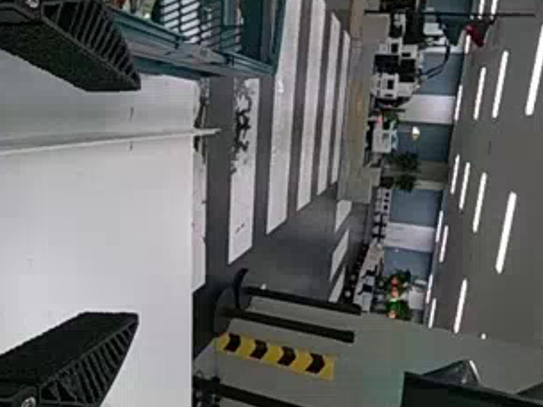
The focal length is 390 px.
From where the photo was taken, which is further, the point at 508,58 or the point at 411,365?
the point at 508,58

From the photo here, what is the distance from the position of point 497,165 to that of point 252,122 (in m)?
5.961

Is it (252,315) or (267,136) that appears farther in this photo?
(267,136)

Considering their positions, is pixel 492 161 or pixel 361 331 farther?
pixel 492 161

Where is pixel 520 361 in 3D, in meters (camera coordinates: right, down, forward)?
(1.668, 1.060, 2.520)

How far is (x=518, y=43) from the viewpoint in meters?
6.409

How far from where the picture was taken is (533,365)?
248.0cm

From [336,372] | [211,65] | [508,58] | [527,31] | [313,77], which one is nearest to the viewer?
[211,65]

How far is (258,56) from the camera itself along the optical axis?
422mm

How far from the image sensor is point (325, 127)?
16.499 ft

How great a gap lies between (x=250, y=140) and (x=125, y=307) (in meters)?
2.321

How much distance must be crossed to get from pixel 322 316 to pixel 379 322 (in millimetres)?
444

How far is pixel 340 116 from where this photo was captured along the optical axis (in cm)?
595.5

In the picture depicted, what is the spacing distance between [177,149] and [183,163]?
0.026 meters

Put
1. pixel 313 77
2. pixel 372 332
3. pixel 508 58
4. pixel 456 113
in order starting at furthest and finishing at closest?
1. pixel 456 113
2. pixel 508 58
3. pixel 313 77
4. pixel 372 332

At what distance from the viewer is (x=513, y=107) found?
6.320m

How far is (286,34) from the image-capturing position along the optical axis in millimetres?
3136

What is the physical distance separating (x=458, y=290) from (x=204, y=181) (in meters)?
8.317

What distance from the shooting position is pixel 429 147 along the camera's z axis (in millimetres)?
13879

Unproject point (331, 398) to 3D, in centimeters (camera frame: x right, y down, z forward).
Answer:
(37.5, 122.4, 240.5)

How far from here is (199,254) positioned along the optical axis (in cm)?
223.9

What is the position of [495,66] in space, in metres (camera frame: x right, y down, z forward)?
(4.821, -2.947, 8.097)

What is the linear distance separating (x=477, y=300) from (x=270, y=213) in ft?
17.740
